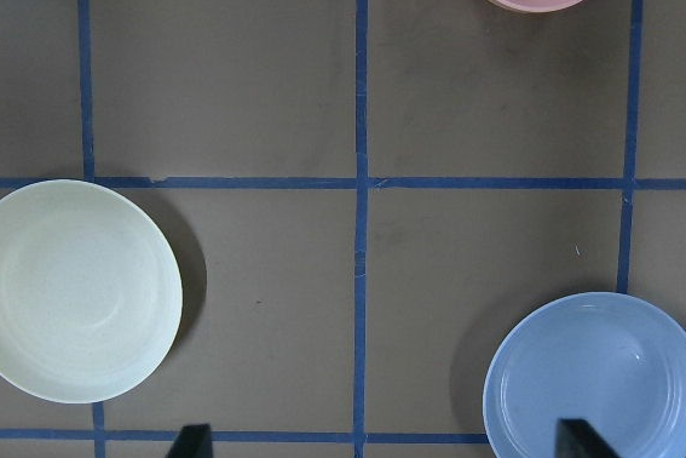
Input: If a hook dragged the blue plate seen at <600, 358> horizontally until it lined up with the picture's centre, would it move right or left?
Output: left
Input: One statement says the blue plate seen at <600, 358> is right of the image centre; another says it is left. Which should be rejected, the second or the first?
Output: the second
